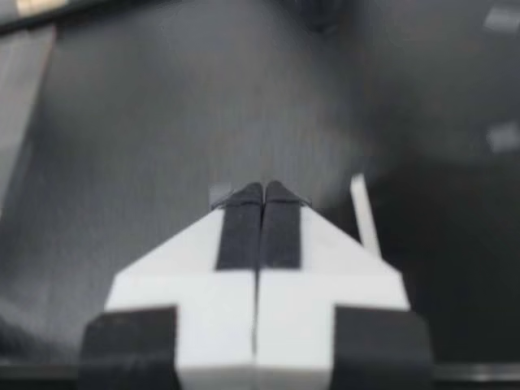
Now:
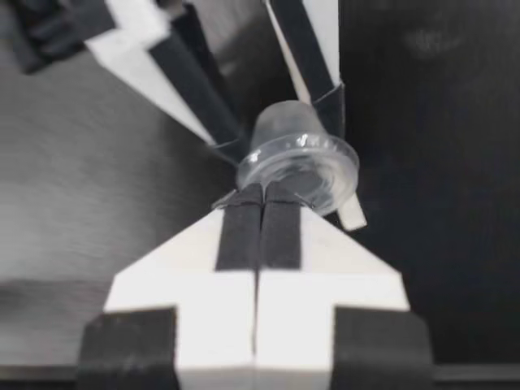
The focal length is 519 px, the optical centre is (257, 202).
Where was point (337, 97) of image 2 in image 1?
hidden
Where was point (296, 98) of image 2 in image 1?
hidden
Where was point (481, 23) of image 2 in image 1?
[494, 261]
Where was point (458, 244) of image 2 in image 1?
out of view
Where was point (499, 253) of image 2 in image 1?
out of view
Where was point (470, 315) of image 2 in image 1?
out of view
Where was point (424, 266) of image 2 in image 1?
out of view
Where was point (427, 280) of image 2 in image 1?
out of view
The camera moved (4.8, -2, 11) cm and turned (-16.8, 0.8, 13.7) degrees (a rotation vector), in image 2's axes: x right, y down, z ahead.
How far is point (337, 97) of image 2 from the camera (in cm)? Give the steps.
Match in image 1: hidden, so can't triangulate
Depth by eye ≈ 17.9 cm
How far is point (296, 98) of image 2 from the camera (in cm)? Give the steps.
Match in image 1: hidden, so can't triangulate
Depth by eye ≈ 23.2 cm
